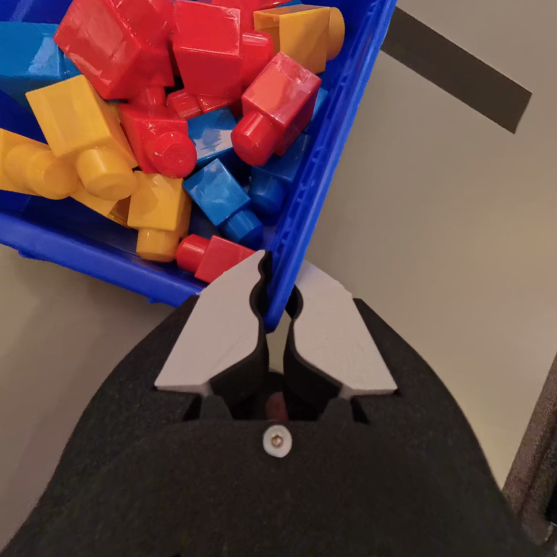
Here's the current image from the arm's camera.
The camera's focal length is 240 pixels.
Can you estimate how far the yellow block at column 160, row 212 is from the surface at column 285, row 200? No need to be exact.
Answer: 8 centimetres.
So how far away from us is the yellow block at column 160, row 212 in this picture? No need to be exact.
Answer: 15 centimetres.
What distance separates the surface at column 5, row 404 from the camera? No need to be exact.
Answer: 17 centimetres.
